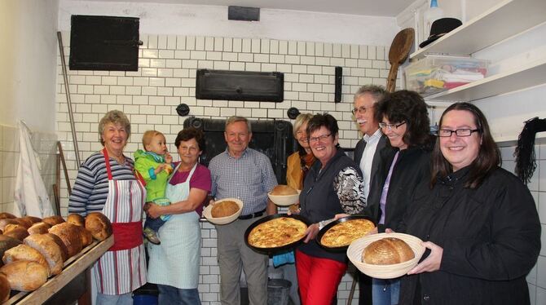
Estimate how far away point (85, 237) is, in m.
2.227
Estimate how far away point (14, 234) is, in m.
1.857
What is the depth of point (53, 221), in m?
2.285
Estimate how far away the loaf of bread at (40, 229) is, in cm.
203.5
